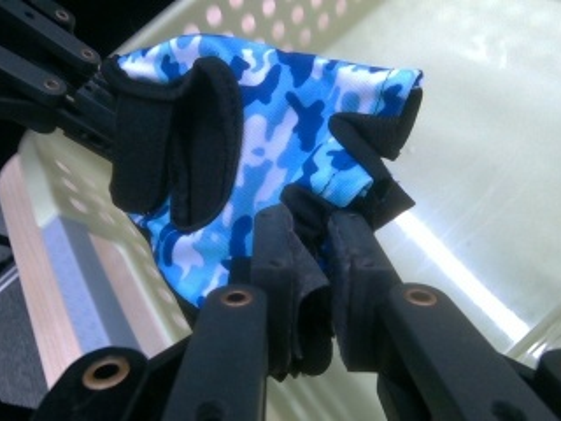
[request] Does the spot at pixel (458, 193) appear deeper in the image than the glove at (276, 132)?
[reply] yes
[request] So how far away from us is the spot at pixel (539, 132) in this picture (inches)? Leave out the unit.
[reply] 7.1
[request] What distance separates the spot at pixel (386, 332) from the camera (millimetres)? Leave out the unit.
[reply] 67
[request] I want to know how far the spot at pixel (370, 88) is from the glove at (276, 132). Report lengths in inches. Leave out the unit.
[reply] 1.3
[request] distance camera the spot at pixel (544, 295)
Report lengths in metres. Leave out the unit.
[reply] 0.150
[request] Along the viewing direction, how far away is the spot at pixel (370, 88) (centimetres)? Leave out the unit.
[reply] 9.5
